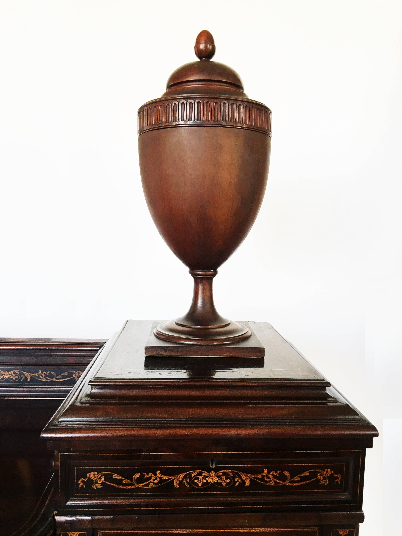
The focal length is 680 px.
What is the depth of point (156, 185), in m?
1.333
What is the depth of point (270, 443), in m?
1.183
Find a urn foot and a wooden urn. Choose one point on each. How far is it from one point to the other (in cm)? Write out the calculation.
Urn foot: at (202, 319), depth ≈ 141.7 cm
Wooden urn: at (204, 180), depth ≈ 129.0 cm
Difference in the image plane ≈ 27.1 cm
Depth difference = 141.7 − 129.0 = 12.7 cm
Straight-line distance = √(difference in the image plane² + depth difference²) = √(27.1² + 12.7²) = 29.9 cm
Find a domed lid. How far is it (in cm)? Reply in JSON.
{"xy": [204, 73], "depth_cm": 133.4}
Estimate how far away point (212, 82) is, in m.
1.329
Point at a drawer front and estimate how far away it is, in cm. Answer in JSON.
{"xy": [210, 481], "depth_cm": 119.4}
